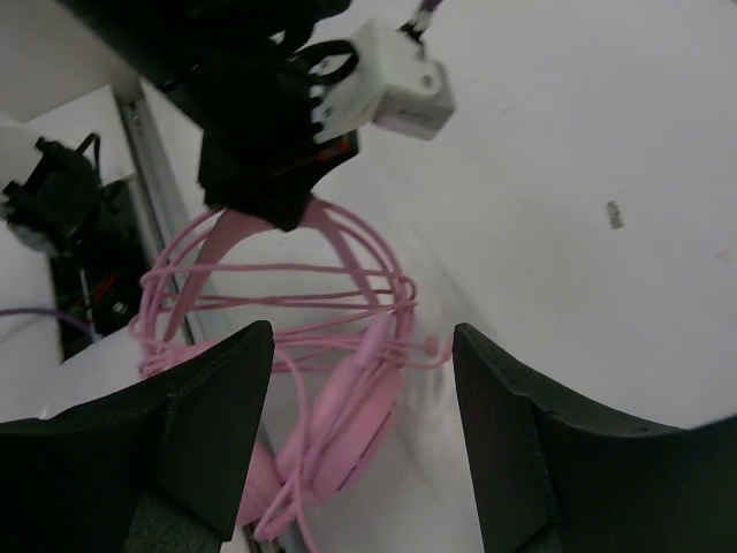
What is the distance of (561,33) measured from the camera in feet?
1.832

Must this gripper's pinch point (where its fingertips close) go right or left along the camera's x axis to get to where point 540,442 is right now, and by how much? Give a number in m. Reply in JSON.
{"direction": "right", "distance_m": 0.031}

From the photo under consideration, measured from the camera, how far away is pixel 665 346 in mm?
375

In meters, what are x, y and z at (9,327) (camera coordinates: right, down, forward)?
(-0.402, 0.059, 0.487)

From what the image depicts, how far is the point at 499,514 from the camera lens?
0.093 meters

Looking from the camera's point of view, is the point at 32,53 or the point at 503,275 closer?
the point at 503,275

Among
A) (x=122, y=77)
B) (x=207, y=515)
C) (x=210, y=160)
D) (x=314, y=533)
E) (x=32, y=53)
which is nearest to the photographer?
(x=207, y=515)

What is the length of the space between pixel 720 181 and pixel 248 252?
47.9 cm

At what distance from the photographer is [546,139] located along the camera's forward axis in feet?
1.604

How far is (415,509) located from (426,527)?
0.015 m

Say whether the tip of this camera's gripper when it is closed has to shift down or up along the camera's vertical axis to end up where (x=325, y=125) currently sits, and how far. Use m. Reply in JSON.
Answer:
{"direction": "up", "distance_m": 0.100}

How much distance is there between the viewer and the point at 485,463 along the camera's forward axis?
4.12 inches

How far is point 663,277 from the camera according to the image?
0.402 meters

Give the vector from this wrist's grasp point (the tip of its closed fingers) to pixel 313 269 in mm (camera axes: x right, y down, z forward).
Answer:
(-59, -23, 305)

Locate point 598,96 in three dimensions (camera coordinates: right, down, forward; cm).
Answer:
(24.8, -20.0, 50.5)

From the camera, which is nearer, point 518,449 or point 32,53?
point 518,449

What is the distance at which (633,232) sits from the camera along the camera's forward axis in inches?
16.74

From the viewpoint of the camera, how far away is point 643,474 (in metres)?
0.048

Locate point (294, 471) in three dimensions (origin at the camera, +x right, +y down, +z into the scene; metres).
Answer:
(-0.045, 0.106, 0.241)

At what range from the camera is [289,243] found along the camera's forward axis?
48.1 cm

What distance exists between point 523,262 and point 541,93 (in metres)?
0.223

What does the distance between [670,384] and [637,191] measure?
7.50 inches

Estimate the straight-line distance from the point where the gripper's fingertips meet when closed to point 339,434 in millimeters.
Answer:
123

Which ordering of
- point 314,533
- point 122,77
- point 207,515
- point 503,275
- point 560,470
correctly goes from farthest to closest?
point 122,77 → point 503,275 → point 314,533 → point 207,515 → point 560,470

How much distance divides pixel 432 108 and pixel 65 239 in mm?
367

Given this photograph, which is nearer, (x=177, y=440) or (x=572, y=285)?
(x=177, y=440)

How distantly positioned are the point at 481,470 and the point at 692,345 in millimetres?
353
